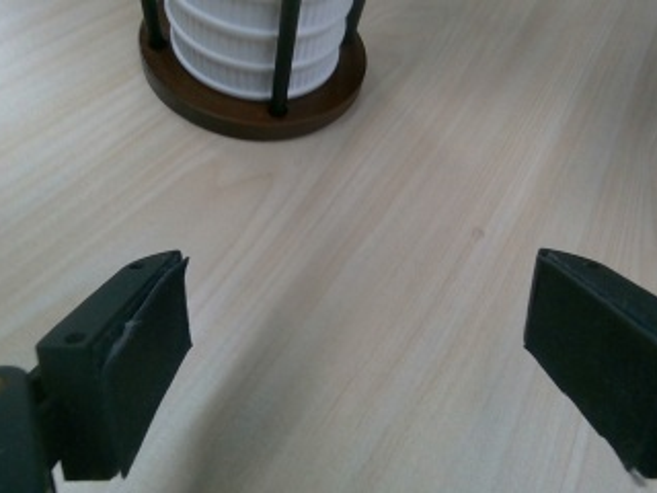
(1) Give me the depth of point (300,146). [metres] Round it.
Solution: 0.20 m.
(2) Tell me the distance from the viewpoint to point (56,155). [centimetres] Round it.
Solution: 17 cm.
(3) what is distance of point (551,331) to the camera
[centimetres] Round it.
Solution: 8 cm.
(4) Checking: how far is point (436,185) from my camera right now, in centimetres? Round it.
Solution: 21 cm.
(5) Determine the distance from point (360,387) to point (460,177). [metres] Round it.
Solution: 0.11 m.
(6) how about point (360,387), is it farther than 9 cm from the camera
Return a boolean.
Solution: True
